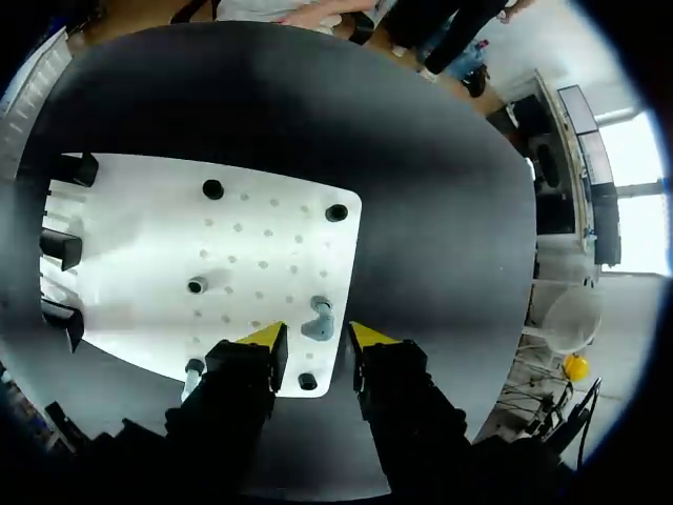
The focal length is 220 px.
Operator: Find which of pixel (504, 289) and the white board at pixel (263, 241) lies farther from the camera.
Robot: pixel (504, 289)
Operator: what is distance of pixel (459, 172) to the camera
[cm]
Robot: 19.9
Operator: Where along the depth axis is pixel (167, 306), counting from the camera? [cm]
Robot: 11.8
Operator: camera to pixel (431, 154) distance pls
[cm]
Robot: 18.8
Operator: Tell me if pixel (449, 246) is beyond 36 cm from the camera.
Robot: No
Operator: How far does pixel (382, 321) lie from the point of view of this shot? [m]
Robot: 0.168
